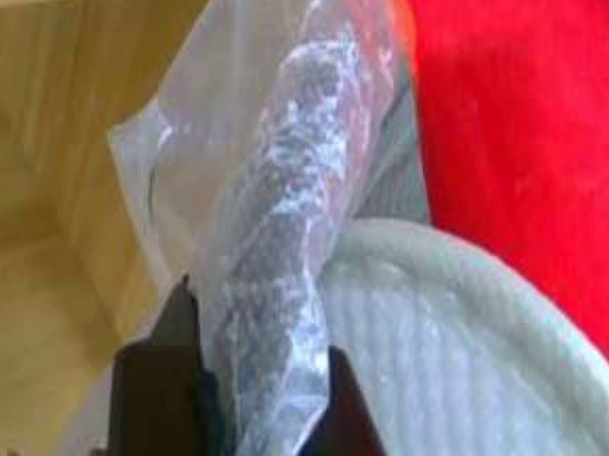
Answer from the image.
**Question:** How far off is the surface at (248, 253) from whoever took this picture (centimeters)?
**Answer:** 12.9 centimeters

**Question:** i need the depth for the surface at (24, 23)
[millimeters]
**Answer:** 465 millimeters

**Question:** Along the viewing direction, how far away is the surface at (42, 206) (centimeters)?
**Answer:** 46.3 centimeters

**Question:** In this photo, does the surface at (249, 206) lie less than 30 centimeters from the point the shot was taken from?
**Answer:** yes

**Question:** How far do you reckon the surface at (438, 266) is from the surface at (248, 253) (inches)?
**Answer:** 2.2 inches

